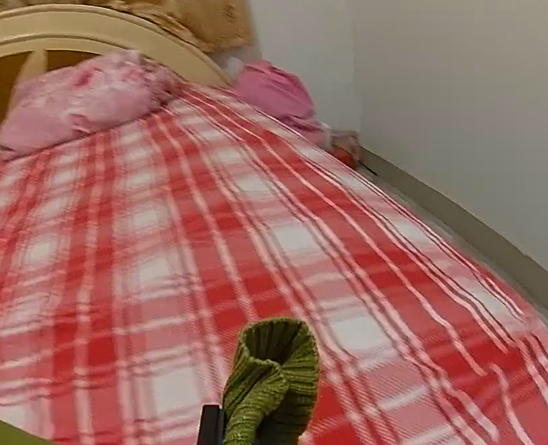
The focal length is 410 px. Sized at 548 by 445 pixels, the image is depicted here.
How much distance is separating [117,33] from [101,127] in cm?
54.6

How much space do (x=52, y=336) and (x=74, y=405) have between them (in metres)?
0.106

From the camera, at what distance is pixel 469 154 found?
1.324 m

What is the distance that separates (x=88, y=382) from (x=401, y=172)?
164.6 centimetres

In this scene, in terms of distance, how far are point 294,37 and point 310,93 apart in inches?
10.65

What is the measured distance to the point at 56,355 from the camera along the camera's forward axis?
356 millimetres

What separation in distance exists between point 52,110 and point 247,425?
1.250 meters

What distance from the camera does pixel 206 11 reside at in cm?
149.4

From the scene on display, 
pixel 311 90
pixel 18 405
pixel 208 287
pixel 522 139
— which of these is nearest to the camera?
pixel 18 405

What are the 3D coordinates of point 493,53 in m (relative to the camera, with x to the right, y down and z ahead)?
(0.668, -0.550, 1.062)

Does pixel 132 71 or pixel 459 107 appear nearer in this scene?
pixel 132 71

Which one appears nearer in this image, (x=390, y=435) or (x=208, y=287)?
(x=390, y=435)

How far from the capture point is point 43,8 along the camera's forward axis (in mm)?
1227

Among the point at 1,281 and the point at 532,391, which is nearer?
the point at 532,391

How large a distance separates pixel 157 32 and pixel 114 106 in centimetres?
51.7

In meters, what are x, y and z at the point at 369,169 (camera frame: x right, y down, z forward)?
(0.472, -0.276, 2.012)

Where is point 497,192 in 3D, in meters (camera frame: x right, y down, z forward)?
(0.747, -0.134, 1.243)

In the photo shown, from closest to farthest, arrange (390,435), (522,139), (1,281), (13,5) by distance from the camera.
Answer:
(390,435) < (1,281) < (522,139) < (13,5)

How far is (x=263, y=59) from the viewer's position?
5.510 ft

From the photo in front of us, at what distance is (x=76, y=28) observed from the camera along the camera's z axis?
131.0 cm

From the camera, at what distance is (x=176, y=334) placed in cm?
36.9

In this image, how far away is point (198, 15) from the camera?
58.72 inches

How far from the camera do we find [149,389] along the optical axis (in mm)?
315
